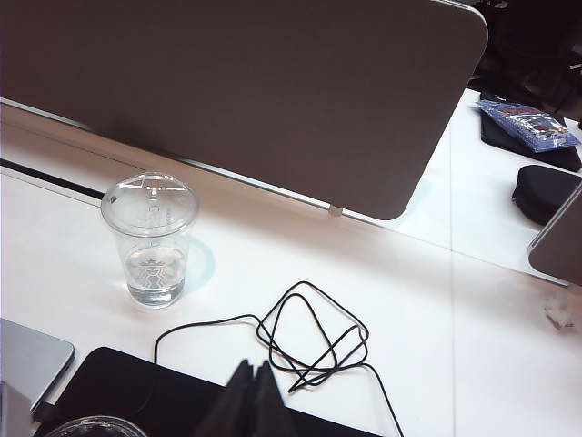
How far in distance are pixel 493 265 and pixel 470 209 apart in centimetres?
13.5

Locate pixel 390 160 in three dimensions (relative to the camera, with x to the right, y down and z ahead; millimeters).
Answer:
(132, -79, 581)

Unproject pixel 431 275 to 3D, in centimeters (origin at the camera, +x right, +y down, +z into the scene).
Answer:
(20.5, 8.8, 62.8)

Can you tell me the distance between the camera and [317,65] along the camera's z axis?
51.9 centimetres

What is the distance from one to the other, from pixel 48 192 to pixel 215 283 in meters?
0.292

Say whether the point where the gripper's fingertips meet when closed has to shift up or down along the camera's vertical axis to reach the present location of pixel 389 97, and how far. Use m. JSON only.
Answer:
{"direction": "up", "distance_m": 0.187}

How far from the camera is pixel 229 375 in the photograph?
45.9cm

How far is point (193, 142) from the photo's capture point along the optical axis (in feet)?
2.181

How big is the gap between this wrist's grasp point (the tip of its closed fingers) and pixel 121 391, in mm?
394

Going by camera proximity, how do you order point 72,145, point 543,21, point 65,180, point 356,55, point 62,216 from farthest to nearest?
point 543,21 > point 72,145 > point 65,180 > point 62,216 > point 356,55

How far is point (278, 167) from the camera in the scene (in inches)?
25.48

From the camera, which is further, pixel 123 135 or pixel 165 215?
pixel 123 135

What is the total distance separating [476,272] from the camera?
2.134ft

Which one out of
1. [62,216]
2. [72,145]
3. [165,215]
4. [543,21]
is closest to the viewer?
[165,215]

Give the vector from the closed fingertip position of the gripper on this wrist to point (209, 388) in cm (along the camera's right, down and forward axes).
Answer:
(-8.3, 14.5, 34.7)

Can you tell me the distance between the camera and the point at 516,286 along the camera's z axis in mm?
644

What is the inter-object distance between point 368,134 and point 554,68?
2703 millimetres

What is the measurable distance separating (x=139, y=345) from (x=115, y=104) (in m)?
0.391

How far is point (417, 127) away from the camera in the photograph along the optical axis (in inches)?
21.07

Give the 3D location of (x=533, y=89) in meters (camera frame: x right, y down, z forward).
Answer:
(1.563, -0.840, 2.739)

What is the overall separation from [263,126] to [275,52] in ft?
0.366

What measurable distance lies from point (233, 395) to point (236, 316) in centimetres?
44.0

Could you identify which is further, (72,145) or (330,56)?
(72,145)

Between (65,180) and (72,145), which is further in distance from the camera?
(72,145)

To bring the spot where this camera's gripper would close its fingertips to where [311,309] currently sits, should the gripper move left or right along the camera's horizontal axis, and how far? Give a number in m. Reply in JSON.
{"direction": "right", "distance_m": 0.029}

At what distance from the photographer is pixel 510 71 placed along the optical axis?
2701mm

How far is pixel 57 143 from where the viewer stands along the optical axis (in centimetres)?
69.4
